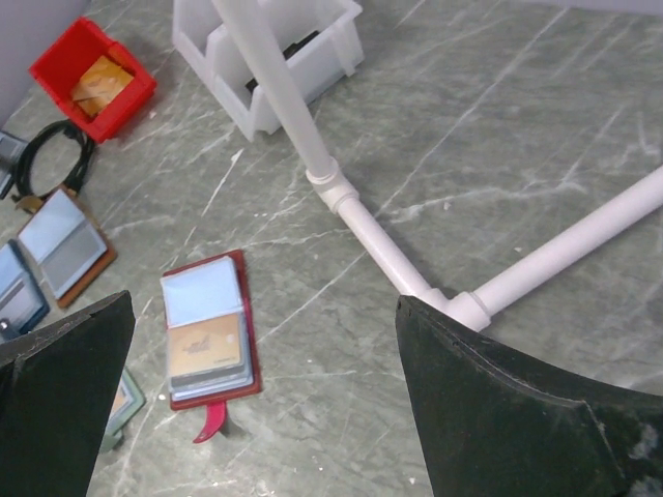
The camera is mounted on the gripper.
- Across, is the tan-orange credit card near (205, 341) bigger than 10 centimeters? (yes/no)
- No
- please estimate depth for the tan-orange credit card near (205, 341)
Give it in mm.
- I'd estimate 476 millimeters.
